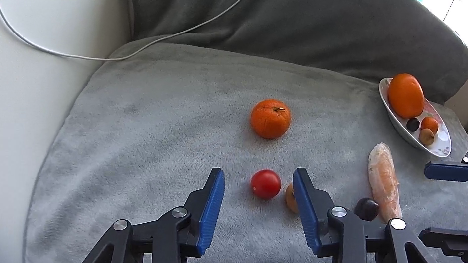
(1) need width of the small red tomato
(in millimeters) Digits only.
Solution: 25
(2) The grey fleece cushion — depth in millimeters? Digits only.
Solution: 174
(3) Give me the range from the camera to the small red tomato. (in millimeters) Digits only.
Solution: 159
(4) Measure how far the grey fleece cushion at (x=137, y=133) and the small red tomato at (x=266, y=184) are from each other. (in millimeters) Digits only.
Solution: 131
